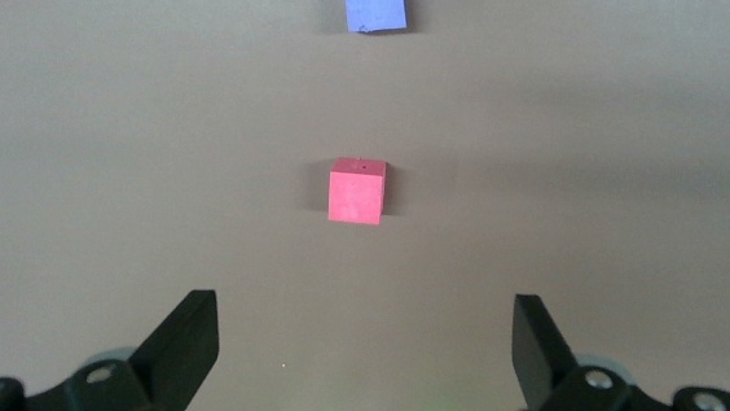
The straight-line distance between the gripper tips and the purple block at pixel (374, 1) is 41.6 centimeters.
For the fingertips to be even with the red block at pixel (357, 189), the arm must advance 40.4 centimeters.
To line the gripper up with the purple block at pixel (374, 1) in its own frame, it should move 1.4 centimeters to the left and 16.7 centimeters up.
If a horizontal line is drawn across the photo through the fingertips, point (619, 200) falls above it.
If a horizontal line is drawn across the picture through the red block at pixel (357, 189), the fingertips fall below it.
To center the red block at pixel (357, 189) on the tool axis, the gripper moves 3.5 centimeters to the left and 3.8 centimeters down.
